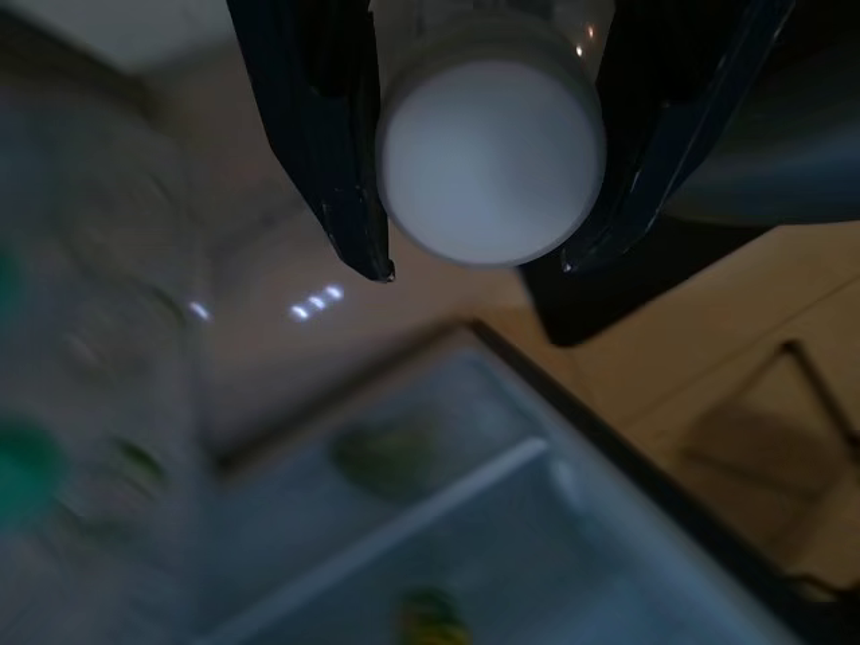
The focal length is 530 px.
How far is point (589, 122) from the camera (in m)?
0.07
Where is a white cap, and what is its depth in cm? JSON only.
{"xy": [491, 160], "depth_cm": 7.6}
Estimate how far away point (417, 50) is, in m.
0.07
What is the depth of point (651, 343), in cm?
85.6
